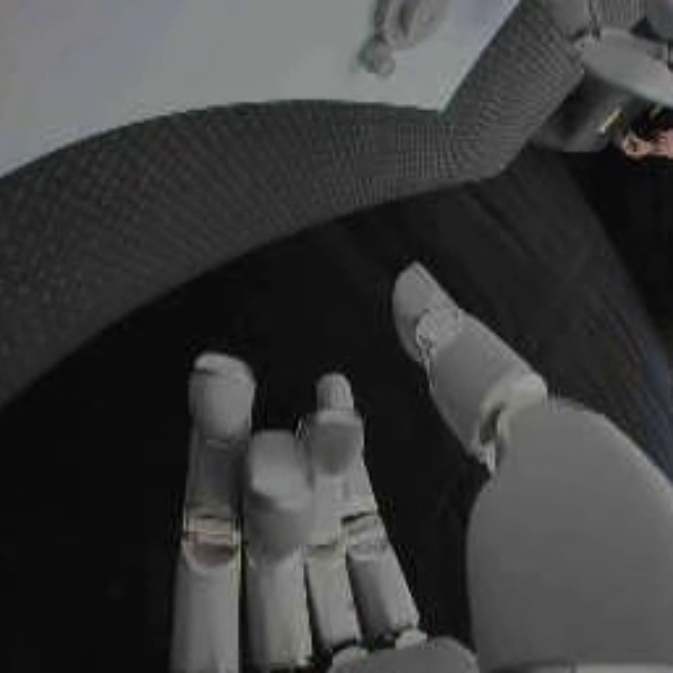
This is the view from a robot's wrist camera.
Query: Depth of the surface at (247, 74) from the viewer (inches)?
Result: 7.5 inches
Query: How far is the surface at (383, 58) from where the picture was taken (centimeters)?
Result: 22.9 centimeters
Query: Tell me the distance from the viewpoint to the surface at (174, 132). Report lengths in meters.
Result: 0.191 meters
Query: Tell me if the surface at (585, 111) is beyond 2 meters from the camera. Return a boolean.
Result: false
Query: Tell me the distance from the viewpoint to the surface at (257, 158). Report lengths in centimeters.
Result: 25.8 centimeters
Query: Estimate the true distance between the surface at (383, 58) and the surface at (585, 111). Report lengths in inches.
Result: 55.4 inches
